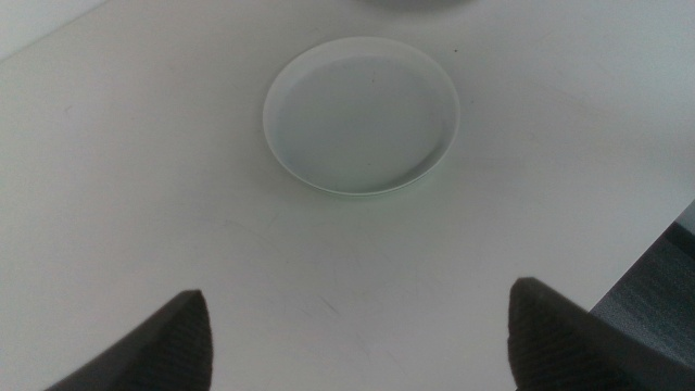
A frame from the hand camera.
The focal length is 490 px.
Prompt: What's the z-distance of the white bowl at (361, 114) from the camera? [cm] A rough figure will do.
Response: roughly 50 cm

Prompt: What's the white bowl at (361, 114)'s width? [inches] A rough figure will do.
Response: roughly 8 in

